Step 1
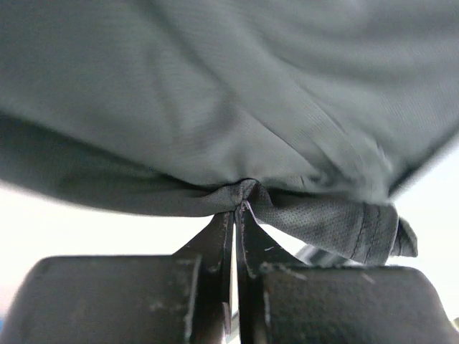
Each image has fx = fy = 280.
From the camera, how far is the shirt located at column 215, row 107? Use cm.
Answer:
~12.3 centimetres
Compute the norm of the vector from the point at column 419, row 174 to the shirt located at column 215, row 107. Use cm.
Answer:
~15.7 centimetres
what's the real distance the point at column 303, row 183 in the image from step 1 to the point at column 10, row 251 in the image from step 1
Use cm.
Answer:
~15.7 centimetres
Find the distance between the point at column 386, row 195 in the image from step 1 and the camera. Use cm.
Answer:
~20.5 centimetres
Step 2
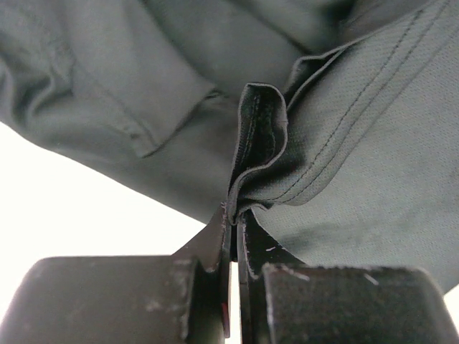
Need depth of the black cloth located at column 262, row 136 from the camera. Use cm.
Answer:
~13.0 centimetres
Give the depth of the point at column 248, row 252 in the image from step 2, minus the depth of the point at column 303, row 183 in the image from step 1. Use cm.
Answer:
-8.6 centimetres
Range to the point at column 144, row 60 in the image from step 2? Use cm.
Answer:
~16.3 centimetres
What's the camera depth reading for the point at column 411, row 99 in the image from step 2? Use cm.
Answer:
~13.4 centimetres
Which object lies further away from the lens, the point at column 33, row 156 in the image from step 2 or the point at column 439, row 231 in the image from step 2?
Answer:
the point at column 33, row 156 in the image from step 2
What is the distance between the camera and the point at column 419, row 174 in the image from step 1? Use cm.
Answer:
~19.3 centimetres
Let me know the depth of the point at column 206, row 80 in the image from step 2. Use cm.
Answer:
~16.1 centimetres
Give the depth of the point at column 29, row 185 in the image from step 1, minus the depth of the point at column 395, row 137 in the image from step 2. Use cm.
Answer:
-2.8 centimetres
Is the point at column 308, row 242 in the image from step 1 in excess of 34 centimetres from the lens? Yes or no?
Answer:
no
